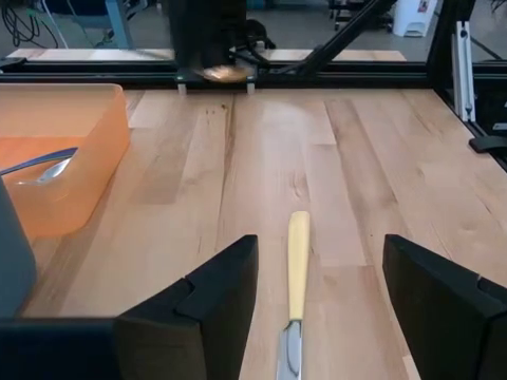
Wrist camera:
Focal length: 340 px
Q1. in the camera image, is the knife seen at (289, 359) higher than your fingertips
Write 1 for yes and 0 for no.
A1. 0

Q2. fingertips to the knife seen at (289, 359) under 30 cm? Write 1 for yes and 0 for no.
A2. 1

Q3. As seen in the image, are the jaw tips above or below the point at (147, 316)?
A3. above

